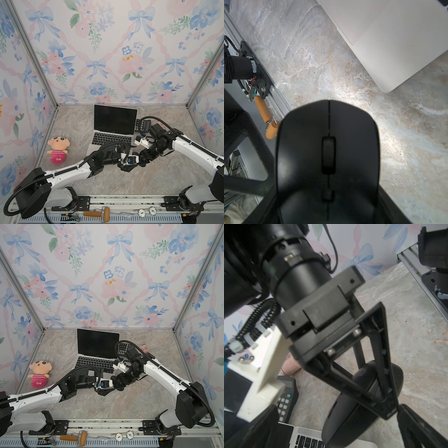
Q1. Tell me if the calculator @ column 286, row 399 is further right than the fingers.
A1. no

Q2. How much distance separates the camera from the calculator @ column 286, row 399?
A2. It's about 37 cm away.

